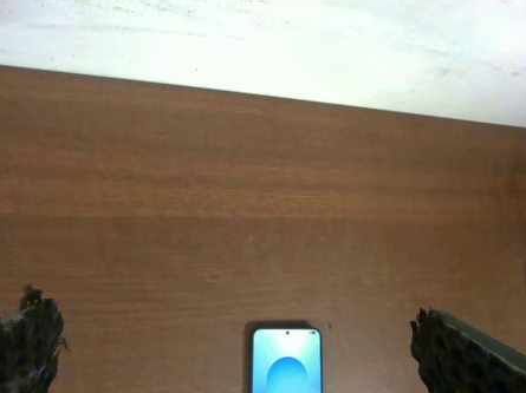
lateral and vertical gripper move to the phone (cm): right: 4 and down: 25
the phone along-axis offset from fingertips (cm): 19
